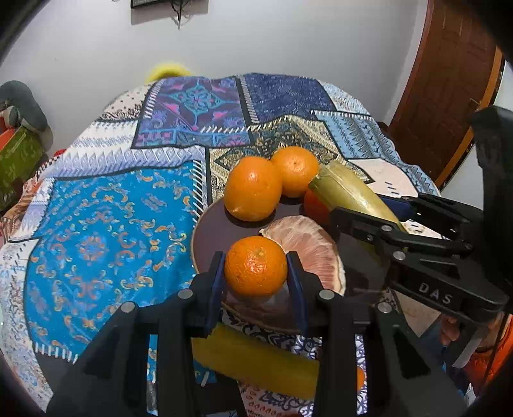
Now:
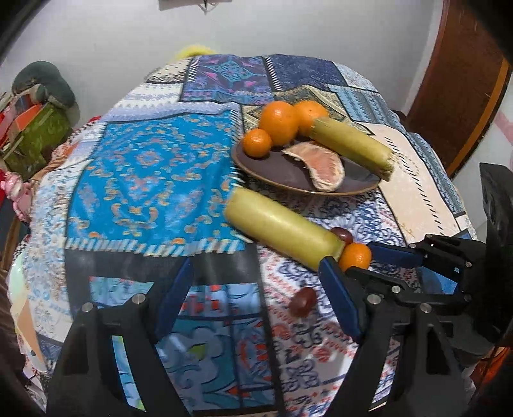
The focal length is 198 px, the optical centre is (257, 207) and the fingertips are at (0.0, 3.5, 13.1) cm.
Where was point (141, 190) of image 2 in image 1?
[90, 298]
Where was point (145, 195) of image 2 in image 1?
[95, 305]
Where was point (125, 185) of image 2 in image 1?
[71, 291]
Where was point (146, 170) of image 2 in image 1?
[91, 269]
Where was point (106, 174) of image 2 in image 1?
[49, 273]
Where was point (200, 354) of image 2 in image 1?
out of view
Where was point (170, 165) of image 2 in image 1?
[116, 263]
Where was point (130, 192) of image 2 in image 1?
[78, 300]
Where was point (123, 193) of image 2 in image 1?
[71, 302]
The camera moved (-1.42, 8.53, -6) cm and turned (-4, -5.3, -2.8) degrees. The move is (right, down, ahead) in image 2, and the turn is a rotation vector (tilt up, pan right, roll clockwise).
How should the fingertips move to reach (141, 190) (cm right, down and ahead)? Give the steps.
Same point in image 1: (90, 298)
Lens distortion: too large to triangulate
Estimated depth ≈ 19.3 cm
Right of the camera ≈ -12.9 cm
Down from the camera ≈ -1.9 cm
From the fingertips = (right, down, depth) − fingertips = (-12.9, -1.9, 19.3) − (0.0, 3.5, 13.1) = (-12.9, -5.4, 6.2) cm
Is that point where the fingertips would close? no
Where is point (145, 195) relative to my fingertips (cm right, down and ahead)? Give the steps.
Same point in image 1: (95, 305)
Lens distortion: too large to triangulate
Estimated depth ≈ 19.2 cm
Right of the camera ≈ -12.3 cm
Down from the camera ≈ -1.2 cm
From the fingertips = (right, down, depth) − fingertips = (-12.3, -1.2, 19.2) − (0.0, 3.5, 13.1) = (-12.3, -4.7, 6.1) cm
Is that point where the fingertips would close? no
